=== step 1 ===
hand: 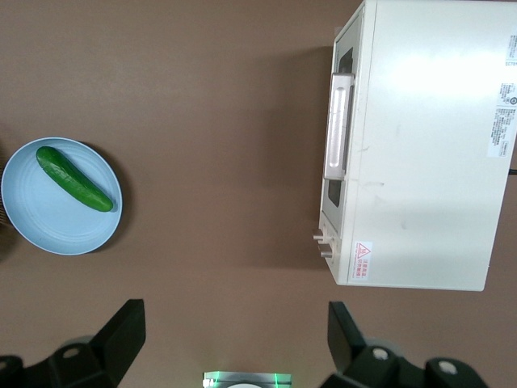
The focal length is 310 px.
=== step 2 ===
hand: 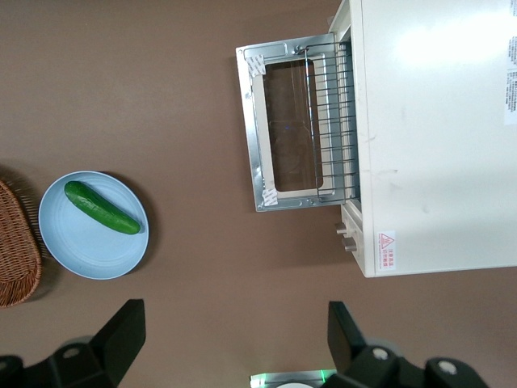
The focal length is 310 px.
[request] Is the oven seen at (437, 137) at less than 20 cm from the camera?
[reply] Nope.
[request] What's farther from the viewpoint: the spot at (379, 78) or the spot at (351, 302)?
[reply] The spot at (351, 302).
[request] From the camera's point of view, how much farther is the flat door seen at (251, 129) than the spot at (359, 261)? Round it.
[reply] 11 cm.
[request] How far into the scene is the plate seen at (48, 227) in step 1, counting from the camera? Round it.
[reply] 61 cm.
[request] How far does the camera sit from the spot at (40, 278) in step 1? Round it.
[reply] 64 cm.
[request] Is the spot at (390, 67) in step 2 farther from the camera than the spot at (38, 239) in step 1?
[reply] Nope.
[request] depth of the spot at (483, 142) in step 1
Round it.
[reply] 38 cm.
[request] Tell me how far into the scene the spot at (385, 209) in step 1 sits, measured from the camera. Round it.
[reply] 40 cm.
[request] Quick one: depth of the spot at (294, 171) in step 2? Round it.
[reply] 60 cm.
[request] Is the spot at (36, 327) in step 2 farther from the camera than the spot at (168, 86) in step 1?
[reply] Yep.
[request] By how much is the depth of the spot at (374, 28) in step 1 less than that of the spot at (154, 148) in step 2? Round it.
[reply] 24 cm.
